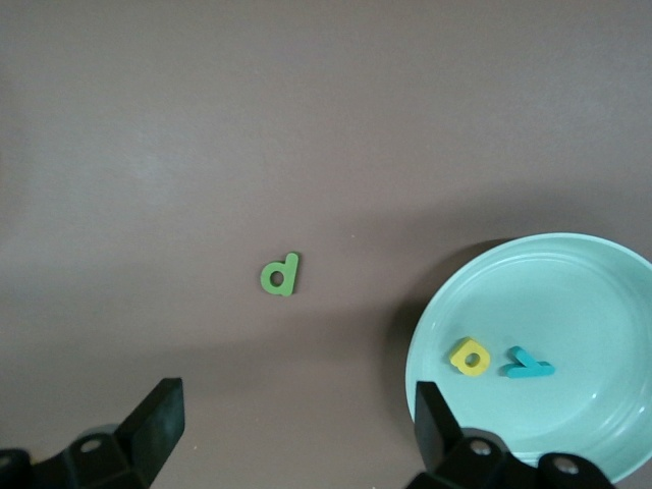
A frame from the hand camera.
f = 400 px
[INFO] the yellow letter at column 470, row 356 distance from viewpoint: 11.5 inches
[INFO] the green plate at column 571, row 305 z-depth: 11.2 inches
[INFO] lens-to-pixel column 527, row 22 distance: 10.3 inches
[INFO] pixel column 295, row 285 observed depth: 11.5 inches
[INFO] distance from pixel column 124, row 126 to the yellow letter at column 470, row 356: 11.8 inches
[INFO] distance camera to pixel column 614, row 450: 11.4 inches
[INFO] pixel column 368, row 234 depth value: 11.2 inches
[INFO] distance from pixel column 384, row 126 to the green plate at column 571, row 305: 7.4 inches
